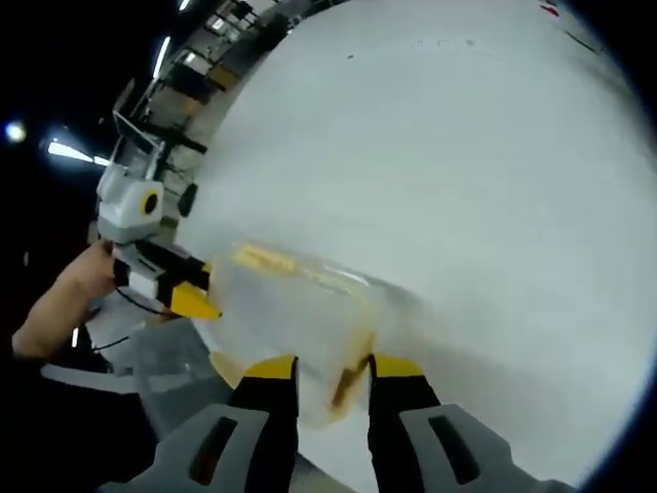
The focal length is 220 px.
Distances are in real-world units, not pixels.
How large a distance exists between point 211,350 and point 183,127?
17.187 ft

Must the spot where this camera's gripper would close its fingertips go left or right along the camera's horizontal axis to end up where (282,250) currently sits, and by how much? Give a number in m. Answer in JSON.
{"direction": "left", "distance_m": 0.071}

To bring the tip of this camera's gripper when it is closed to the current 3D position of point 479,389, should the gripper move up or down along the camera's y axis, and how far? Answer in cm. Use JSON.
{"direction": "down", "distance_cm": 5.3}

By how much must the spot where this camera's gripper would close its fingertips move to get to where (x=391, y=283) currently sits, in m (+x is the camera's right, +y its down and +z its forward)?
(0.039, -0.029, 0.052)

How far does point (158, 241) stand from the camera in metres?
0.197

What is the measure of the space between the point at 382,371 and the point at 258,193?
30.6 centimetres

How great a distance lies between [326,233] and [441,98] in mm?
208

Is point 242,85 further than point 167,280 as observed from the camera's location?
Yes

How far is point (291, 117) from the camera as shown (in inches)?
12.62

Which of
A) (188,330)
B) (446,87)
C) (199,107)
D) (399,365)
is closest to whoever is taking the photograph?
(399,365)

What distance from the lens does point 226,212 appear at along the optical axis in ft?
1.208

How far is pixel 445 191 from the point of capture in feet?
0.544

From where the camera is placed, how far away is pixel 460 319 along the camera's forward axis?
5.56 inches

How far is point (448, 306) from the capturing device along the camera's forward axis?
149 mm

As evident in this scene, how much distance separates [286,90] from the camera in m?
0.363

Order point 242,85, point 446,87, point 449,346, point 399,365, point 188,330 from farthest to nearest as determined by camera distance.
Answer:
point 242,85, point 188,330, point 446,87, point 449,346, point 399,365

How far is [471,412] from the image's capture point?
0.373 ft

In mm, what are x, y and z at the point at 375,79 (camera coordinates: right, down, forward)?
(62, -250, 235)

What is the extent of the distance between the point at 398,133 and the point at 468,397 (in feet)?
0.858

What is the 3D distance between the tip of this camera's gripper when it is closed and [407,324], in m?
0.063

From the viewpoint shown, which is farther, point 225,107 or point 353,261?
point 225,107

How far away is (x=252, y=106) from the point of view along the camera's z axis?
449mm

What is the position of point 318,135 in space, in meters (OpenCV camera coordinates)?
(-0.019, -0.163, 0.269)

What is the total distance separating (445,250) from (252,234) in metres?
0.255

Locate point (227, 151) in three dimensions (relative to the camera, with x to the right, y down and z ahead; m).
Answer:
(-0.258, -0.250, 0.449)

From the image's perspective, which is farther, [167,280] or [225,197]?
[225,197]

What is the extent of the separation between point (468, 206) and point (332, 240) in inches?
5.34
